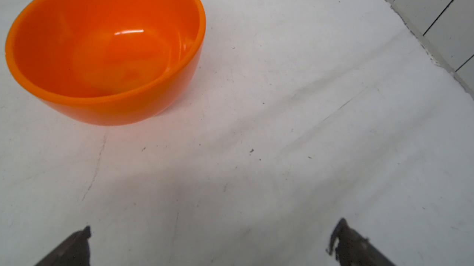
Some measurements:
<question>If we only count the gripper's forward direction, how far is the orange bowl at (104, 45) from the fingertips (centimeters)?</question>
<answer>12.1 cm</answer>
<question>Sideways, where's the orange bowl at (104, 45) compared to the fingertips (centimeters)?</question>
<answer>left by 8.2 cm</answer>
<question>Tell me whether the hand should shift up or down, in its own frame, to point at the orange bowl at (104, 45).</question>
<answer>up</answer>
